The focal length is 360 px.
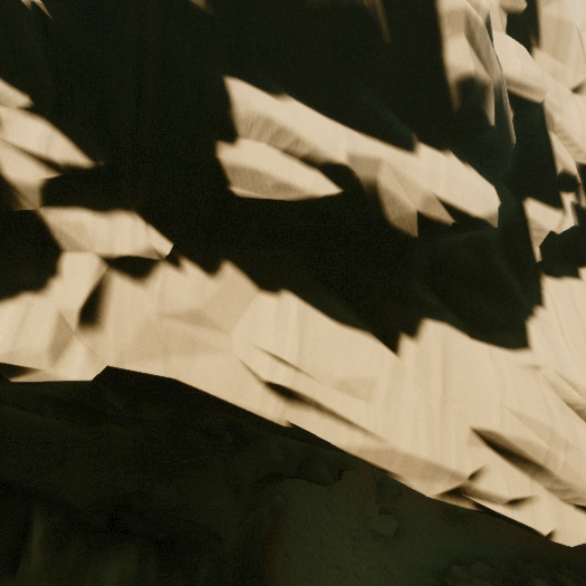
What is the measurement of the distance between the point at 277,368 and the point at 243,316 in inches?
46.3

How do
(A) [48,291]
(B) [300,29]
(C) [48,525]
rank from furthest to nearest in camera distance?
(C) [48,525]
(B) [300,29]
(A) [48,291]

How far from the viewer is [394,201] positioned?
264 inches

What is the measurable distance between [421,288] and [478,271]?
182 cm

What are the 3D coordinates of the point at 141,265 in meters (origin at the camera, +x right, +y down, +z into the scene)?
(-2.76, -0.49, 6.32)

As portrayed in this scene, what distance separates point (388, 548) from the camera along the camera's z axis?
19.2 m

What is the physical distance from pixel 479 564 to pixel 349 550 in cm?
702

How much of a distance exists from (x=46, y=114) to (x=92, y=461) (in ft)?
26.4

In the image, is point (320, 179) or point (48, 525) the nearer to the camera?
point (320, 179)

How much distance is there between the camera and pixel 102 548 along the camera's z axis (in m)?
9.09

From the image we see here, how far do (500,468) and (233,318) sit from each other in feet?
20.8

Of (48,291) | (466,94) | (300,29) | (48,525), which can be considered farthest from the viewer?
(48,525)

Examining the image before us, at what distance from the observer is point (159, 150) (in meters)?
6.30

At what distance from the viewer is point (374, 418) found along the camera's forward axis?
6.81 meters

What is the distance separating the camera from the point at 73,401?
6812 mm

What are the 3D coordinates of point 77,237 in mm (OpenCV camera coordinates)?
(-3695, -946, 5920)

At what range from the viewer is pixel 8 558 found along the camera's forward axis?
26.2 ft

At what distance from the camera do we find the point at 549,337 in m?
9.26

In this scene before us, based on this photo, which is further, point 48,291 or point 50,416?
point 50,416

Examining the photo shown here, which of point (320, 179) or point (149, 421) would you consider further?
point (149, 421)

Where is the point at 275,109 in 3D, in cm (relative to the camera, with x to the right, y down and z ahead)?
(-31, -289, 583)

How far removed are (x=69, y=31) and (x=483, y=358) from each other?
9327mm

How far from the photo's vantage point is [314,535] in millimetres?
18563
